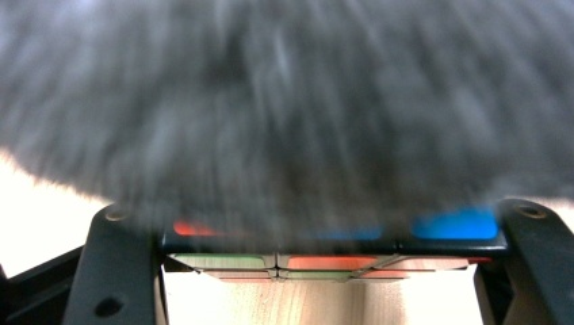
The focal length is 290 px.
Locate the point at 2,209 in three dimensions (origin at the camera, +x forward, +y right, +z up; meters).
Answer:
(0.159, -0.155, -0.025)

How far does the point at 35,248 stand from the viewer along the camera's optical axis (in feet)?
0.489

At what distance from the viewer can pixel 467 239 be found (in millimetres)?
66

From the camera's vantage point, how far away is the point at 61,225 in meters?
0.152

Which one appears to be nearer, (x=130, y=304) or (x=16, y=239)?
(x=130, y=304)

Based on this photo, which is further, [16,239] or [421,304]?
[16,239]

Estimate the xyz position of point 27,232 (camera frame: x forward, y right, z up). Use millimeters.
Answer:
(153, -136, -36)

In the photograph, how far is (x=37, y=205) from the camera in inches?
6.24

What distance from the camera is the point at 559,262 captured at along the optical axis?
6.0cm

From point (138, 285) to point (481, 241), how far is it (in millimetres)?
74

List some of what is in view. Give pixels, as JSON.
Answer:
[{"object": "colour cube", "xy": [325, 260]}]

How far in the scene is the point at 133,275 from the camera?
0.061 meters

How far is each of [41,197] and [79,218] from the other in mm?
30

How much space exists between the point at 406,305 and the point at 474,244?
58 mm

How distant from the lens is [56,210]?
157mm

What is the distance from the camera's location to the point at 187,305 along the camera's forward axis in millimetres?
124

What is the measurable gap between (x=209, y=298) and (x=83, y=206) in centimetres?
8.9
